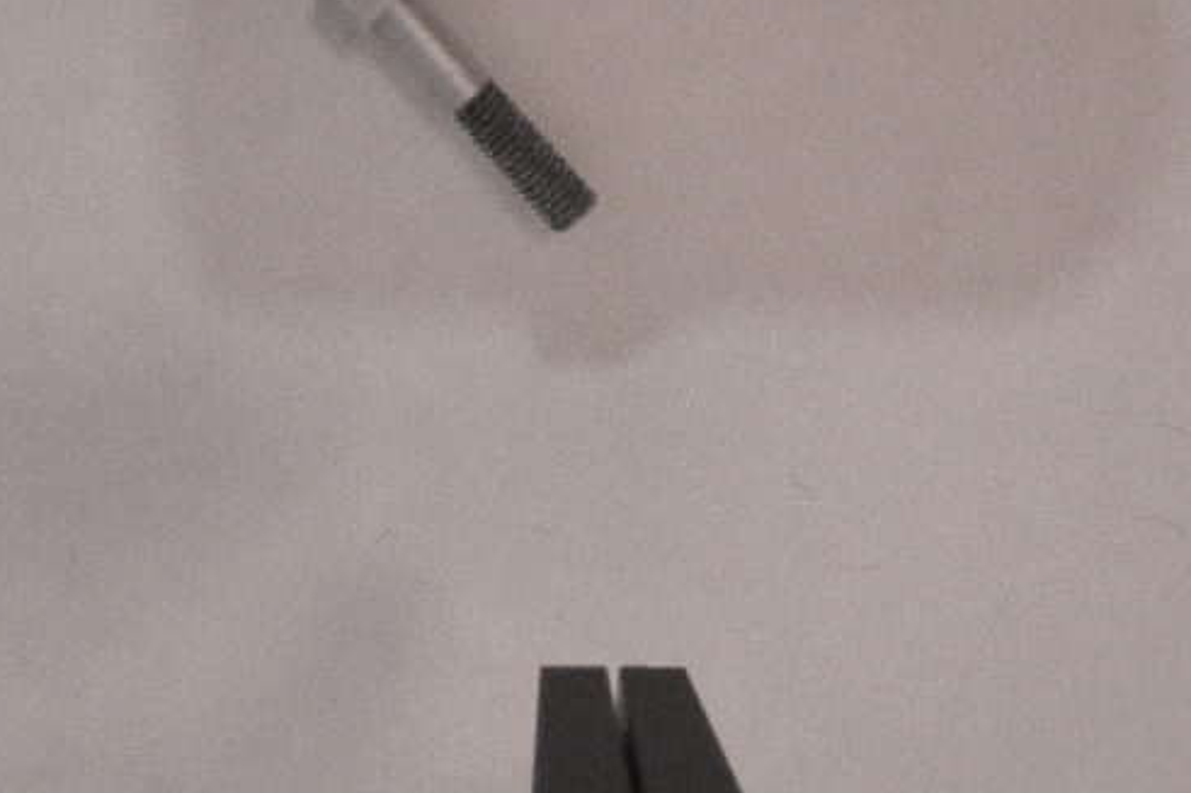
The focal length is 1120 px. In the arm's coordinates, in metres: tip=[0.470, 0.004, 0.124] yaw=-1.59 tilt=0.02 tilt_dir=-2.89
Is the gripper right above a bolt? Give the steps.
Bolt: pixel (452, 73)
Spot straight below the gripper: (542, 378)
Gap right in the image ≈ -0.016 m
Gap up in the image ≈ 0.057 m
Image right, in the arm's axes = (cos(yaw), sin(yaw)) = (cos(-1.59), sin(-1.59)) = (-0.019, -1.000)
Image up, in the arm's axes = (-sin(yaw), cos(yaw)) = (1.000, -0.019)
Move = gap right × image right + gap up × image up = -0.016 × (-0.019, -1.000) + 0.057 × (1.000, -0.019) = (0.057, 0.015) m
Goal = tip + move = (0.470, 0.004) + (0.057, 0.015) = (0.527, 0.019) m
Distance to move = √(0.057² + 0.015²) = 0.059 m
Lined up (within 0.02 m)? 0.059 ≥ 0.02, so no
